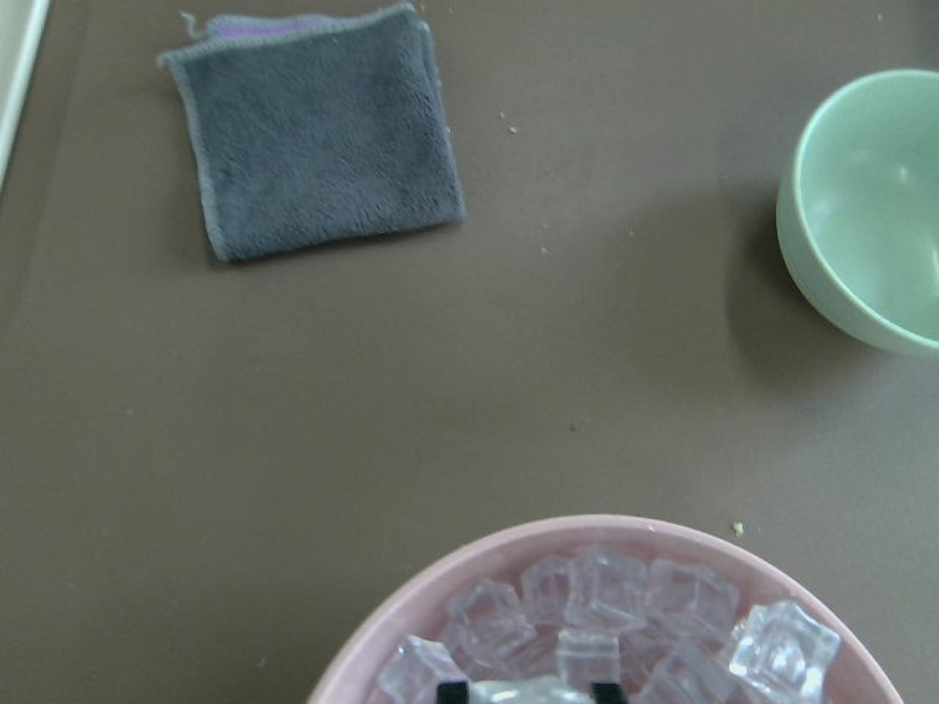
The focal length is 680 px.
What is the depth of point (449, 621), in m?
0.233
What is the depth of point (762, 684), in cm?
21.3
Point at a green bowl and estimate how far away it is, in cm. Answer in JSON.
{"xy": [859, 191], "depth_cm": 34.0}
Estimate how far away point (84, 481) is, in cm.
30.0
